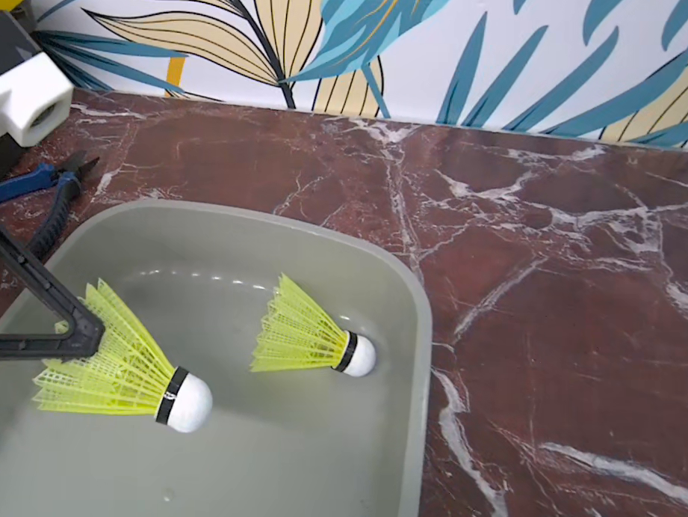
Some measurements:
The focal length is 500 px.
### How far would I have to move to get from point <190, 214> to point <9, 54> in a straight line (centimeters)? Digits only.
18.3

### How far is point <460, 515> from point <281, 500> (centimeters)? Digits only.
10.1

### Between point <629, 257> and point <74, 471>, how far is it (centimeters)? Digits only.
44.2

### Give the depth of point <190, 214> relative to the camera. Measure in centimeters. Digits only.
36.8

